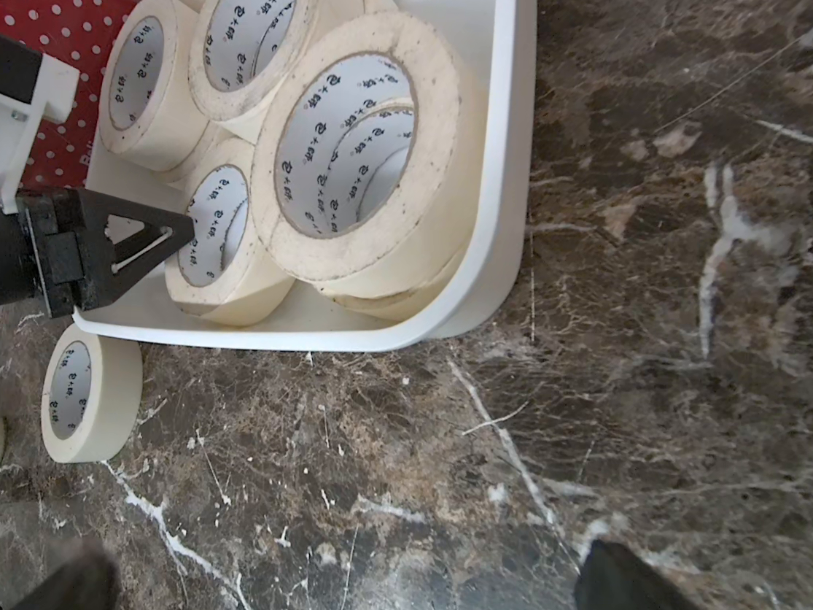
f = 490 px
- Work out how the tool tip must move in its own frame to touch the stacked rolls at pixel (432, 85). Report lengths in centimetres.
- Right: 3.0 centimetres / up: 7.0 centimetres / forward: 14.2 centimetres
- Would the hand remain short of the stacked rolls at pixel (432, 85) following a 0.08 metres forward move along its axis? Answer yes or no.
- Yes
